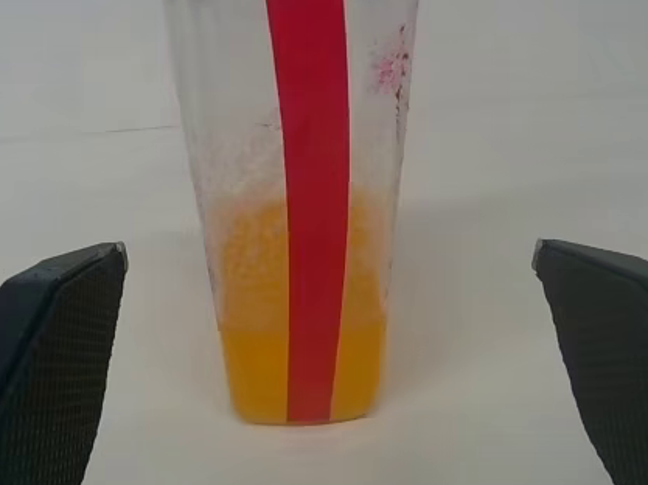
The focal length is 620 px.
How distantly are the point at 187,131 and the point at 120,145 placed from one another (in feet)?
0.52

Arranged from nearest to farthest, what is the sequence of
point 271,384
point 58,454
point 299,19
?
point 58,454 → point 299,19 → point 271,384

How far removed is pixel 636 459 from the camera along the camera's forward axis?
0.262 feet

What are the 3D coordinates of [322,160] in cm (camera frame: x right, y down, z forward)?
(0.0, -1.5, 11.4)

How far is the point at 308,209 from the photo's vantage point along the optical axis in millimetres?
121

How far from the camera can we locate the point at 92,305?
0.279 feet

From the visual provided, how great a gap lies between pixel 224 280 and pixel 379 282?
35mm

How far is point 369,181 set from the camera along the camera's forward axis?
0.12 meters

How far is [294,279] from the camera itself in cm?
13.2

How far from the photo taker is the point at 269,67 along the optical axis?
0.10 m

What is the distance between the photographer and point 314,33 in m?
0.10

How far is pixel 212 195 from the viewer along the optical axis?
0.12 meters

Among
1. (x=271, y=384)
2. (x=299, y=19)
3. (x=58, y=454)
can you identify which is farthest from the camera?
(x=271, y=384)

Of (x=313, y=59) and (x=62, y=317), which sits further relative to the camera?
(x=313, y=59)

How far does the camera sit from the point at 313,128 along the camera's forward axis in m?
0.11

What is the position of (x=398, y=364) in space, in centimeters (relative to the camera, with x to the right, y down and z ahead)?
(2.1, 3.5, 17.8)

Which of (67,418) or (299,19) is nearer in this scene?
(67,418)

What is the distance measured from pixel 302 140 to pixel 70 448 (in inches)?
2.50

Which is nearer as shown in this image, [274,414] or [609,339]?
[609,339]

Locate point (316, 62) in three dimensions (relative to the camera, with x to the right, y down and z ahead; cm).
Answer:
(-0.1, -3.1, 10.2)

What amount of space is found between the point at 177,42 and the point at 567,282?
0.07 meters

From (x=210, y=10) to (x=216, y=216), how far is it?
43 mm

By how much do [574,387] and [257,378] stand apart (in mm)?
79
